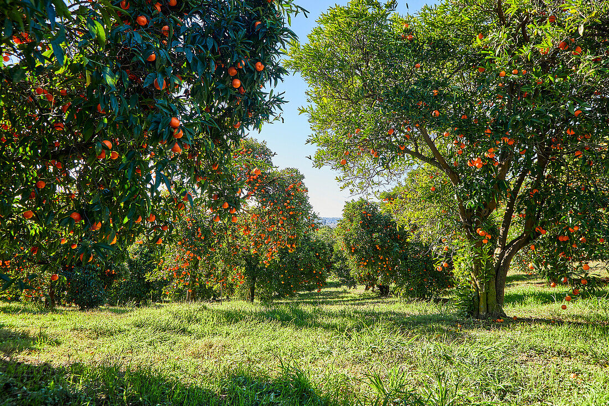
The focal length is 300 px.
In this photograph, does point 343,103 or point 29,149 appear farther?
point 343,103

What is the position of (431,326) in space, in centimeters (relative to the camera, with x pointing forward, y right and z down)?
(565, 240, 234)

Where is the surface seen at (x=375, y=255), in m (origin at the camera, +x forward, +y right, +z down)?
(12.77, 3.03, 2.23)

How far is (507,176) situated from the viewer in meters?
6.00

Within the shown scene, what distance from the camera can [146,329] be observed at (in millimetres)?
5602

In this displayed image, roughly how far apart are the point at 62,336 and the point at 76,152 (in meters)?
4.33

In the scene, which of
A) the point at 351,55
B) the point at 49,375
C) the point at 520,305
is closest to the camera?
the point at 49,375

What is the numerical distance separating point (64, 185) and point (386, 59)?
5158 millimetres

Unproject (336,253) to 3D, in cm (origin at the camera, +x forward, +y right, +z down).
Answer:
(1769, 192, 303)

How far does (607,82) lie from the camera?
4.14 metres

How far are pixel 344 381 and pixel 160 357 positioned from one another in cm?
256

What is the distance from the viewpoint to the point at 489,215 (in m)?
5.80

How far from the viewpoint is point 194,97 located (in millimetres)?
2707

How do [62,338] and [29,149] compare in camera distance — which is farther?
[62,338]

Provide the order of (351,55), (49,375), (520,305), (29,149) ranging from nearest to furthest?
1. (29,149)
2. (49,375)
3. (351,55)
4. (520,305)

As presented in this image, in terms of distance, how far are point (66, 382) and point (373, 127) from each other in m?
5.17

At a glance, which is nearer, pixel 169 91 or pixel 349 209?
pixel 169 91

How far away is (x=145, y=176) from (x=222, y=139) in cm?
122

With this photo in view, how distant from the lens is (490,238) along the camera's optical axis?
18.3 ft

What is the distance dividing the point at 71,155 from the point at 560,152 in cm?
643

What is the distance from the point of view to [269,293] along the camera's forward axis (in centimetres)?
1350

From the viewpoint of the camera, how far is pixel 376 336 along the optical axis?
4.71 meters

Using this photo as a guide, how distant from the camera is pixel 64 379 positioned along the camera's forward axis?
316 cm
